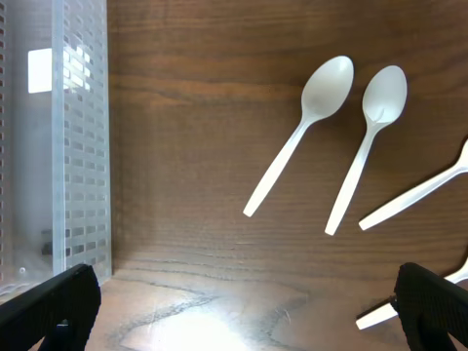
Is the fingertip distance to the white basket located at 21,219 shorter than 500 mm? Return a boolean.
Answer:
True
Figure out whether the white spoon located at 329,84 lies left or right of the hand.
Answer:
Right
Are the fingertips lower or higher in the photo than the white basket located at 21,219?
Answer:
Lower
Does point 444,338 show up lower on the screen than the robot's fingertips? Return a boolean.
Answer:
True
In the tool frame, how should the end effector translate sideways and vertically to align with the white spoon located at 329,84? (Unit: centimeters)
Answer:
Right: 7.8 cm / up: 2.6 cm
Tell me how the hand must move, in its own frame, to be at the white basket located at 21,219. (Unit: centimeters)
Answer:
Left: 21.3 cm / down: 9.5 cm / forward: 18.5 cm
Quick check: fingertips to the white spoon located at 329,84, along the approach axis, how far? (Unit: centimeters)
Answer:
22.2 cm
